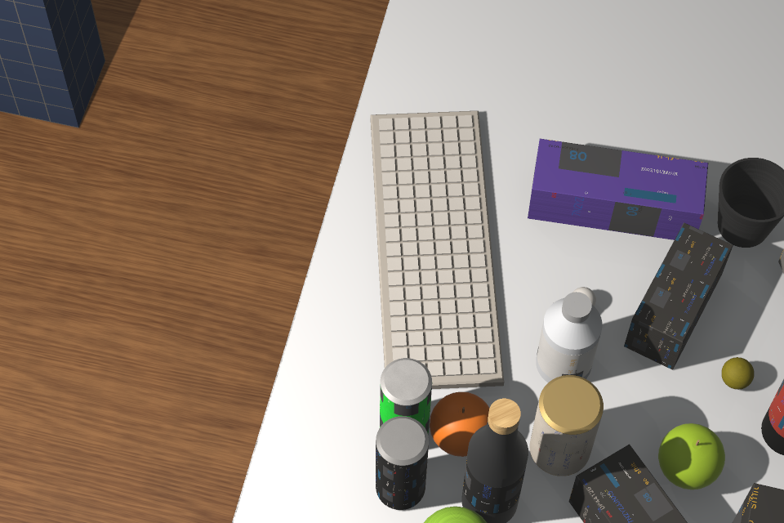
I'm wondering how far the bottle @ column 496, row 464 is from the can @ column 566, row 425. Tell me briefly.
Estimated: 10 centimetres.
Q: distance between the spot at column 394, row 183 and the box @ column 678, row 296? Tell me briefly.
Just about 36 centimetres.
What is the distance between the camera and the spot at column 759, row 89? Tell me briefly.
Looks like 203 centimetres.
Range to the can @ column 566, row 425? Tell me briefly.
It's 168 centimetres away.
